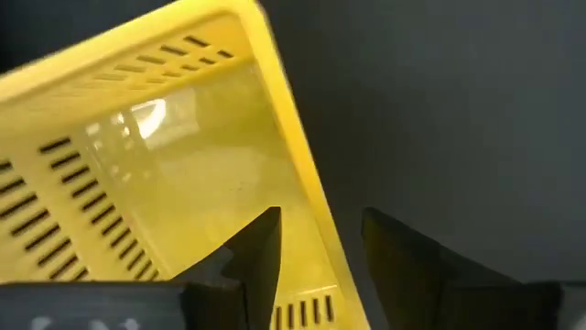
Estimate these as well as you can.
Find the distance between the yellow basket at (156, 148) and the camera.
Options: 4.8 centimetres | 8.4 centimetres | 14.5 centimetres | 2.8 centimetres
Answer: 14.5 centimetres
Compute the x-y correction (gripper frame, no approach) needed to point the gripper at the yellow basket.
Options: left by 7.9 centimetres, up by 1.5 centimetres | right by 7.9 centimetres, up by 1.5 centimetres
Answer: left by 7.9 centimetres, up by 1.5 centimetres
